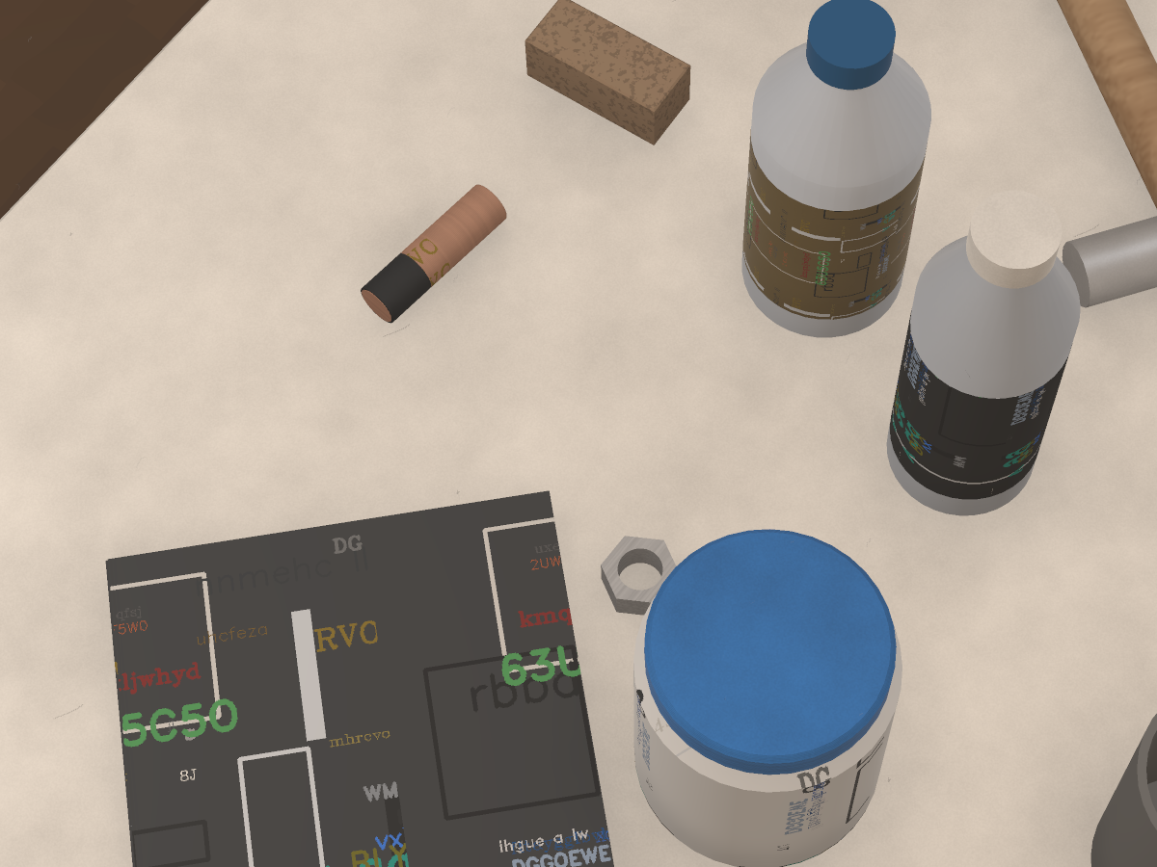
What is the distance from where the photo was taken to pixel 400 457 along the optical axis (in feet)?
3.326

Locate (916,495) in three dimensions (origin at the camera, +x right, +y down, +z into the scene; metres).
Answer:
(0.129, 0.024, 0.998)

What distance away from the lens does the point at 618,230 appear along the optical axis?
1.056 metres

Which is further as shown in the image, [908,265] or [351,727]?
[908,265]

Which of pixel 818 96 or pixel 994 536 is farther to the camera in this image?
pixel 994 536

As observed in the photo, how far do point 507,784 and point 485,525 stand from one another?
0.336ft

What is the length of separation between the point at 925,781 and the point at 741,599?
0.134 meters

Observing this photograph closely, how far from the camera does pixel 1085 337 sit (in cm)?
103.0

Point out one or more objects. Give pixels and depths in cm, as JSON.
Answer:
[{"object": "battery", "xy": [434, 253], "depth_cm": 103.3}]

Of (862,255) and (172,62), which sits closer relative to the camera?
(862,255)

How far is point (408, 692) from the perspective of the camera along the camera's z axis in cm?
95.6

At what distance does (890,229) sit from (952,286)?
0.291ft

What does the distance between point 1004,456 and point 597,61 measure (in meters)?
0.242

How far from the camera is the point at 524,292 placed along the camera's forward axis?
1.045 m

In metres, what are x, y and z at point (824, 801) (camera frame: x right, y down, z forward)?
(0.082, 0.123, 0.878)

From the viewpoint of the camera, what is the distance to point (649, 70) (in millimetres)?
1058

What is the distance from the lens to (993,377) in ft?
2.936

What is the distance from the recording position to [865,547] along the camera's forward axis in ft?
3.257
